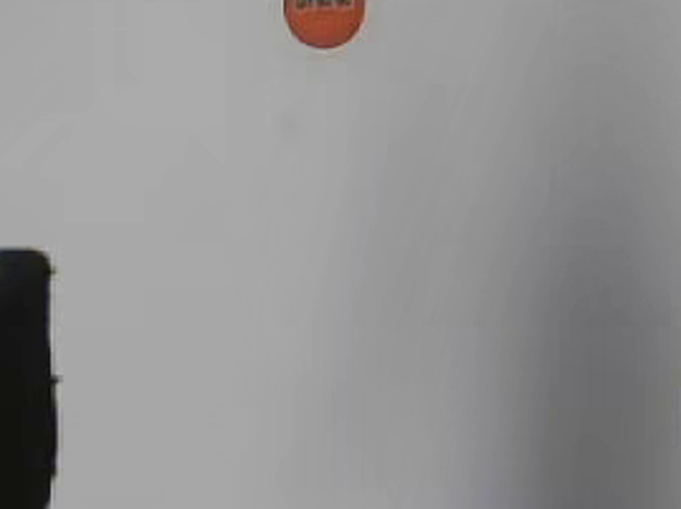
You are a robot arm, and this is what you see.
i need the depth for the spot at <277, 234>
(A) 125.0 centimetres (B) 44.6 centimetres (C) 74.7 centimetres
B
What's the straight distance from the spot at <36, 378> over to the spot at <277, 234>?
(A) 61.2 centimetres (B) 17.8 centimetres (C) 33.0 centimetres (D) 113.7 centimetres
C
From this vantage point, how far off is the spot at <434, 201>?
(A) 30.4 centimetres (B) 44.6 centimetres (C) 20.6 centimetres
B
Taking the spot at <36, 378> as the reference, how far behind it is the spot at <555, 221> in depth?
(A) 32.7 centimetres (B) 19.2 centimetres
A
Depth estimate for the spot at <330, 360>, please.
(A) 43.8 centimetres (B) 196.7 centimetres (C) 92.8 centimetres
A
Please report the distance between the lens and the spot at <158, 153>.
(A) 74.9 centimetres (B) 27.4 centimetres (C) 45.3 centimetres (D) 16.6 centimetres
C
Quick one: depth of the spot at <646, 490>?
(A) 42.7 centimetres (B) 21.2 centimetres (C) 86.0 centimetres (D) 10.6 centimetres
A
